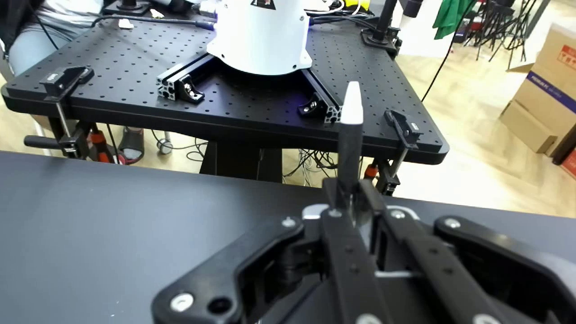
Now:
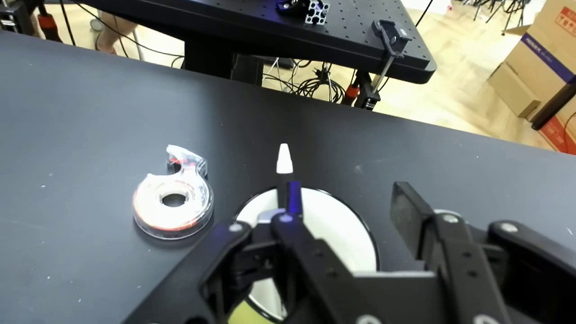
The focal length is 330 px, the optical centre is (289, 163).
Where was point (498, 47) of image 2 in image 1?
[505, 86]
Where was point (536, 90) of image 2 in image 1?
[550, 125]
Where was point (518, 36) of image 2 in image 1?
[523, 74]
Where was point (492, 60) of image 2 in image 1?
[500, 98]
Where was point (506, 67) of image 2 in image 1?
[515, 105]
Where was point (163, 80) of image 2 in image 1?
[203, 190]
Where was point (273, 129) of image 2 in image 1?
hidden
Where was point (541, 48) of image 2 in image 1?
[548, 85]
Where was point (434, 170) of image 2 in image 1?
hidden
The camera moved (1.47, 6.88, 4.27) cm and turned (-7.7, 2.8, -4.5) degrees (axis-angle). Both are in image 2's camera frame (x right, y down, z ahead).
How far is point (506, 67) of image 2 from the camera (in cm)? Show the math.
In image 1: (515, 105)
Lens distortion: small
Without the rotation = (515, 105) rotated by (7.7, -2.8, 4.5) degrees = (504, 78)
Parallax in y = 78 - 67 = 11 px
Pixels from centre = 78 - 163 = -85 px
Depth = (focal length * move down - pixels from centre * move ahead) / parallax = (330 * 6.88 - (-85) * 4.27) / 11 = (2270.4 - (-362.95)) / 11 = 2633.35 / 11 = 239.4 cm
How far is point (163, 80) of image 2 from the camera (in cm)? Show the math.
In image 1: (203, 190)
Lens distortion: small
Without the rotation = (203, 190) rotated by (7.7, -2.8, 4.5) degrees = (185, 138)
Parallax in y = 138 - 80 = 58 px
Pixels from centre = 138 - 163 = -25 px
Depth = (focal length * move down - pixels from centre * move ahead) / parallax = (330 * 6.88 - (-25) * 4.27) / 58 = (2270.4 - (-106.75)) / 58 = 2377.15 / 58 = 41.0 cm
